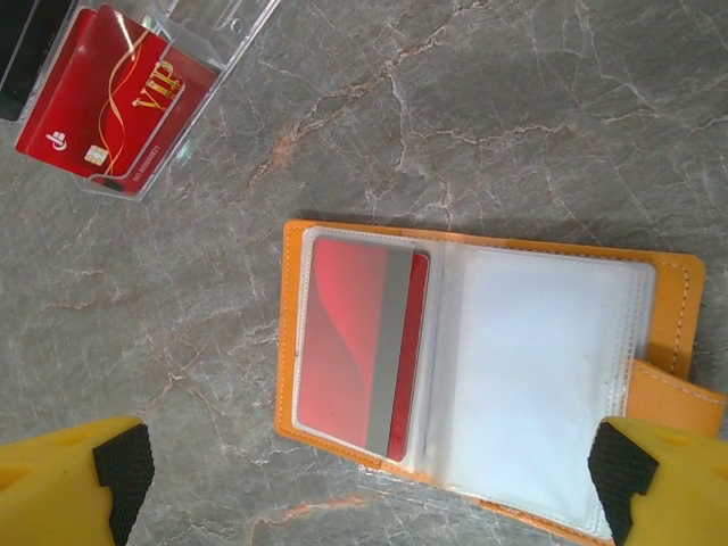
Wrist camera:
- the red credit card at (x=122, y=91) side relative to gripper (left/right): left
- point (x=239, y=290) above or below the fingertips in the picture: above
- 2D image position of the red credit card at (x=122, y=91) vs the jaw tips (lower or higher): higher
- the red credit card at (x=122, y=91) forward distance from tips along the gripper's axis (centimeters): 16
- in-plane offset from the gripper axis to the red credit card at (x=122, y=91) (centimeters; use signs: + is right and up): (-12, 6)
